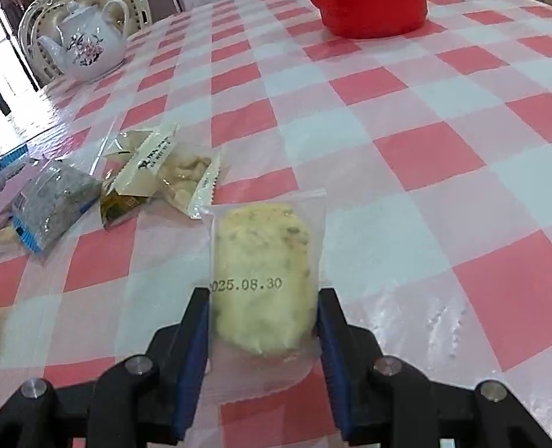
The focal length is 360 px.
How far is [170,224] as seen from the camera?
225mm

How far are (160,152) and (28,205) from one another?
12.9 cm

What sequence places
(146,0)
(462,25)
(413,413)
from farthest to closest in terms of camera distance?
1. (146,0)
2. (462,25)
3. (413,413)

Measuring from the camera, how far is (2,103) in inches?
144.30

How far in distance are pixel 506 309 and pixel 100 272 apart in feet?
0.75

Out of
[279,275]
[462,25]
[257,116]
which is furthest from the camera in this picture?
[462,25]

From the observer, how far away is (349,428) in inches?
2.64

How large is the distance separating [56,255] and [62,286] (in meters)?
0.04

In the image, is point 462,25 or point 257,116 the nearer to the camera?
point 257,116

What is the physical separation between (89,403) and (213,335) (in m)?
0.05

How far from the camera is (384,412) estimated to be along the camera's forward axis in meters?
0.07

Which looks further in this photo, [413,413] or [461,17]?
[461,17]

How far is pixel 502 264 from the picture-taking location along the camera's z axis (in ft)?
0.46

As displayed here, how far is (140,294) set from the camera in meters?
0.19

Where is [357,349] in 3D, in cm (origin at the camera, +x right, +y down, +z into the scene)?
(2.1, 3.2, 8.7)

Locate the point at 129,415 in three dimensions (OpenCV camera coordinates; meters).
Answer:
(-0.029, 0.039, 0.061)

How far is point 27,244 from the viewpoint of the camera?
0.768 ft

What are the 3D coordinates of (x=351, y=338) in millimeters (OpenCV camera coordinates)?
(20, 31, 91)

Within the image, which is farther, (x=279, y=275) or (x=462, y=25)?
(x=462, y=25)

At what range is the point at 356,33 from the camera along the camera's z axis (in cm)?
35.4

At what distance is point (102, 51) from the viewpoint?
1.748 ft

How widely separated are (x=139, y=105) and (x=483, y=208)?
38.5 centimetres

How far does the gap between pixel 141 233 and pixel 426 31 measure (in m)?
0.36
